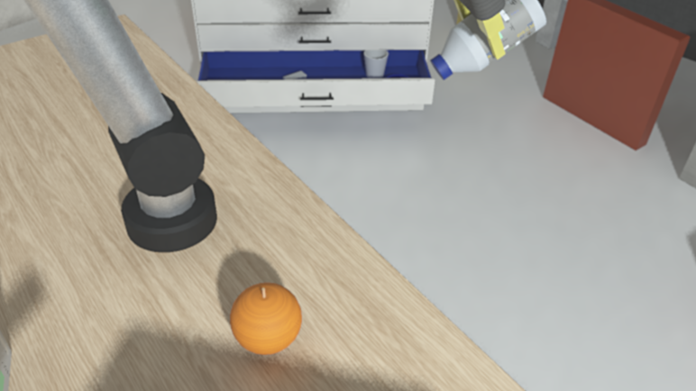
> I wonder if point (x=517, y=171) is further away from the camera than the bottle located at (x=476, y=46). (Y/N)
Y.
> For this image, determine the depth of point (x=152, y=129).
Roughly 0.60 metres.
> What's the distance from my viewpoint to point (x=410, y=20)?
Roughly 2.16 metres.
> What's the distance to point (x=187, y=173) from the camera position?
Roughly 0.63 metres.
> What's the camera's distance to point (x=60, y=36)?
Roughly 0.52 metres.
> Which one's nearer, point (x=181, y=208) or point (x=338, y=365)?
Point (x=338, y=365).
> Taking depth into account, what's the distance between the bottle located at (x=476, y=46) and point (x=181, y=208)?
Roughly 0.38 metres.
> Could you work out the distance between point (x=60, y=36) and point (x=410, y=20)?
Roughly 1.76 metres.
